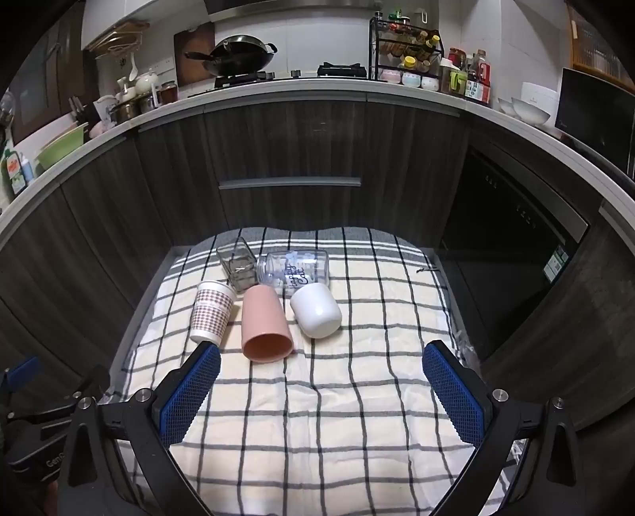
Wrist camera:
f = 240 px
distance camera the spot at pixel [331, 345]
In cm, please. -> Roughly 37.2 cm
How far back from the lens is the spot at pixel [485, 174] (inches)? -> Roughly 24.7 in
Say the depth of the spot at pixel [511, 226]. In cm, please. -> Roughly 53.1 cm
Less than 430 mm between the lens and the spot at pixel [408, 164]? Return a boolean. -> False
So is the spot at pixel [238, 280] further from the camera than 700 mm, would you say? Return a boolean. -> False
